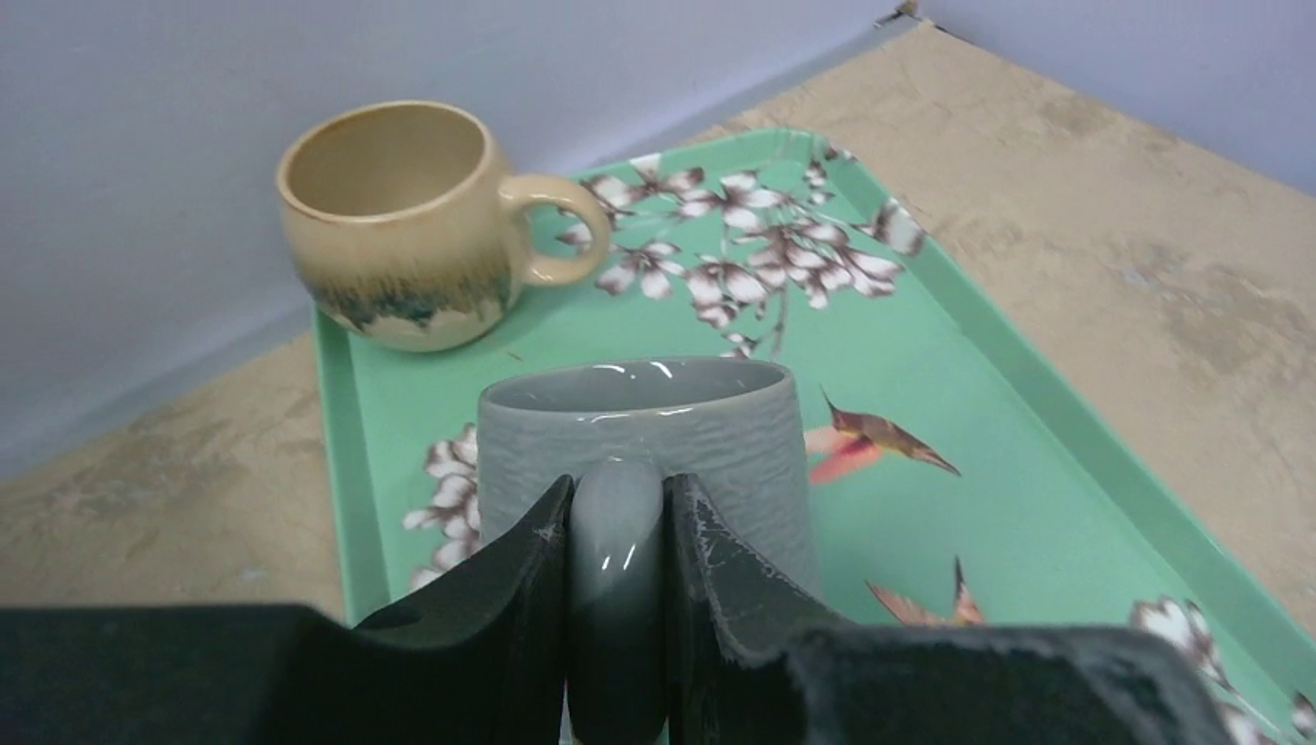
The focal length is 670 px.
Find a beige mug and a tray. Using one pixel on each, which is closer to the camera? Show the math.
Beige mug: pixel (422, 228), depth: about 25.1 cm
Tray: pixel (775, 264), depth: about 35.8 cm
Depths: 25.1 < 35.8
Closer to the camera: beige mug
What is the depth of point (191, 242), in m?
0.303
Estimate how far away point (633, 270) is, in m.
0.354
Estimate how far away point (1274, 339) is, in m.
0.335
